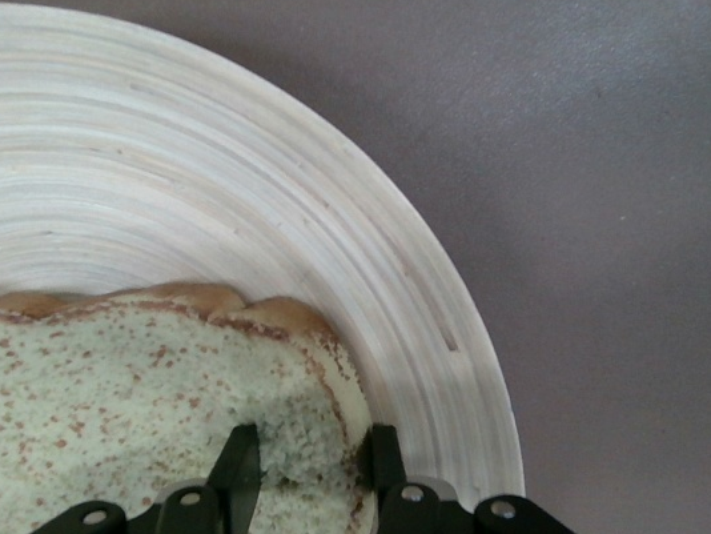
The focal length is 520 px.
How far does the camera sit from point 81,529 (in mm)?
102

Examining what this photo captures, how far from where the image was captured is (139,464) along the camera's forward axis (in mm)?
164

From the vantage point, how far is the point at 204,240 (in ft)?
0.545

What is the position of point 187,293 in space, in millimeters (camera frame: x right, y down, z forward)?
(-52, 8, 159)

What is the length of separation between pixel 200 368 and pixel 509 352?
0.107 meters

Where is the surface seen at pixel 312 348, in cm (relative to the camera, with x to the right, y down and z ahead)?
(-1.3, 2.4, 15.0)

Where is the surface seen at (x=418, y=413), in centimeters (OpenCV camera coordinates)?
(1.9, 4.4, 15.4)

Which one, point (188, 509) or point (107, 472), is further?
point (107, 472)

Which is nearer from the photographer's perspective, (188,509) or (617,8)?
(188,509)

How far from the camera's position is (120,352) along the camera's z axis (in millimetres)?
159

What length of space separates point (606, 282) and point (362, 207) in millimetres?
96

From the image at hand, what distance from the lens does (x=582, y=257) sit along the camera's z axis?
0.179 metres

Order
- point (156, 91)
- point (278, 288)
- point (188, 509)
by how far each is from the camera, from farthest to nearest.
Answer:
point (278, 288), point (156, 91), point (188, 509)

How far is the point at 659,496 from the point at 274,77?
0.205 metres

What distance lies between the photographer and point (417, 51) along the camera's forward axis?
0.570 ft

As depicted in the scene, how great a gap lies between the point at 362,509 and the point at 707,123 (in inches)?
6.59

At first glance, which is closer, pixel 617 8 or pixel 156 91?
pixel 156 91

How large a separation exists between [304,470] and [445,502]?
50 millimetres

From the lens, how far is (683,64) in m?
0.169

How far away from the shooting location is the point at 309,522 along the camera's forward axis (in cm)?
15.6

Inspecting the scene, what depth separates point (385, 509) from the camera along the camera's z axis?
0.365 ft

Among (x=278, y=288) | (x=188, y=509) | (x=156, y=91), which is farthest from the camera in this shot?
(x=278, y=288)

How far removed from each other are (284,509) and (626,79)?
17.7cm
